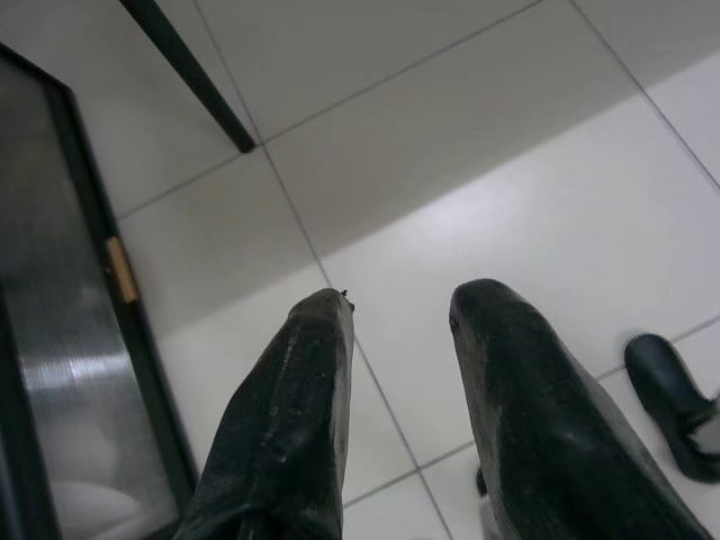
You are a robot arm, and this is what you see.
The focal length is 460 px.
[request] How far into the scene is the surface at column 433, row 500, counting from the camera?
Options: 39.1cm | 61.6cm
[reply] 61.6cm
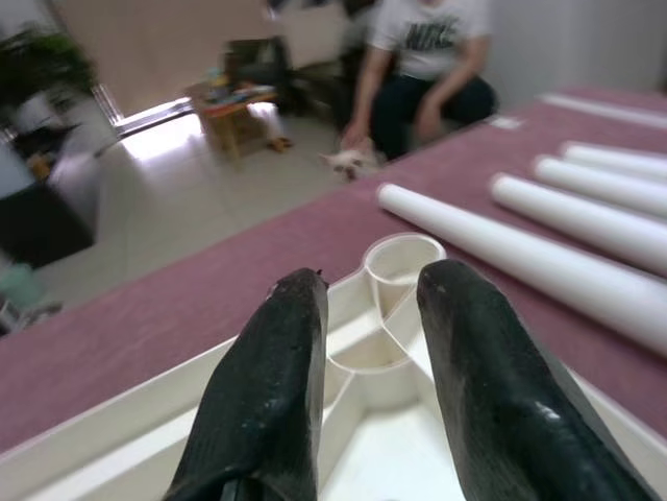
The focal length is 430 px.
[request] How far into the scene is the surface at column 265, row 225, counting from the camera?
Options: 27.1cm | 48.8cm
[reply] 48.8cm
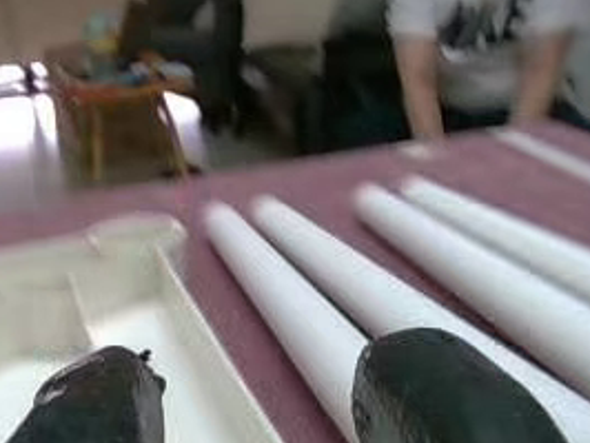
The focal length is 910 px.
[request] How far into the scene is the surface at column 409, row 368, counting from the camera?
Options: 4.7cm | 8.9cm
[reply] 8.9cm
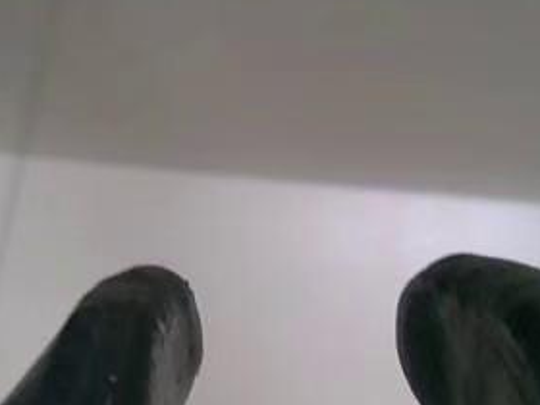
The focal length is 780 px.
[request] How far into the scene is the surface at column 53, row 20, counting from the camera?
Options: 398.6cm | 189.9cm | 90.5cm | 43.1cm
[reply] 90.5cm
